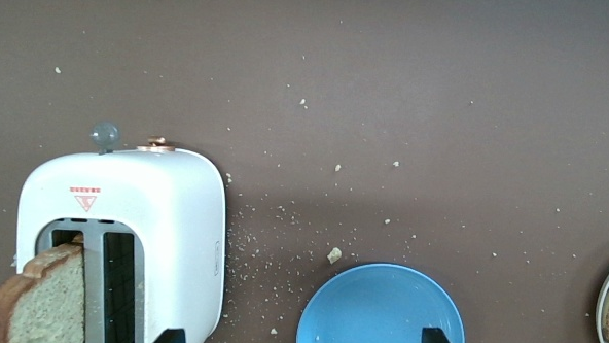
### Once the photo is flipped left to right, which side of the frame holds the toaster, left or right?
right

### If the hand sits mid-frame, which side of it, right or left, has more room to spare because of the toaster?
right

